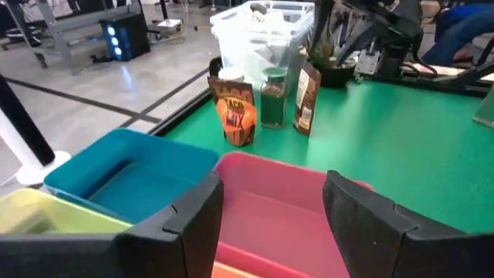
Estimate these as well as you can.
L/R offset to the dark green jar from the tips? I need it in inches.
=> Seen from the wrist camera, the dark green jar is offset from the fingertips by 1.2 inches to the right.
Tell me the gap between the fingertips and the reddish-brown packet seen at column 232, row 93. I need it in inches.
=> Right now, the reddish-brown packet seen at column 232, row 93 is 12.0 inches from the gripper tips.
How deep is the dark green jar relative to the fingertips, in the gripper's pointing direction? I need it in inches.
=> Measured along the approach axis, the fingertips are short of the dark green jar by 13.6 inches.
